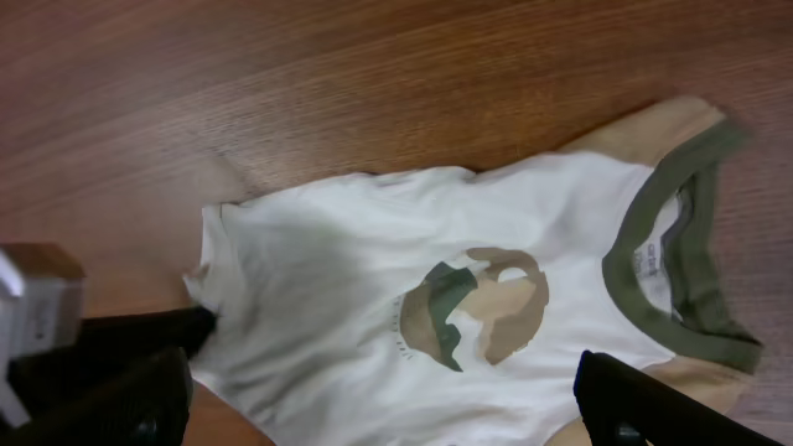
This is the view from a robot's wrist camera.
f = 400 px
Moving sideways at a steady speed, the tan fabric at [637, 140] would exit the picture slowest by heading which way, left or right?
left

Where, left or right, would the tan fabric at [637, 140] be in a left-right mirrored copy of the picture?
left

